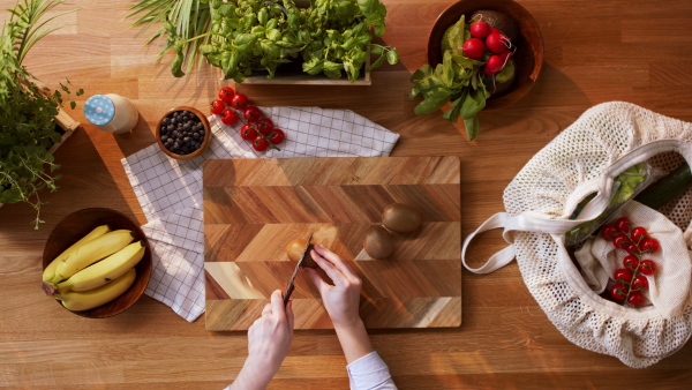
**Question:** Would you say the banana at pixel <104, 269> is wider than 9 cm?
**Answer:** No.

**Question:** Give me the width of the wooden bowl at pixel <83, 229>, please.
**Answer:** 20 cm.

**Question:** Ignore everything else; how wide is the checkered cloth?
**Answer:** 45 cm.

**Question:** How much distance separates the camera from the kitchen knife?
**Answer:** 115 cm.

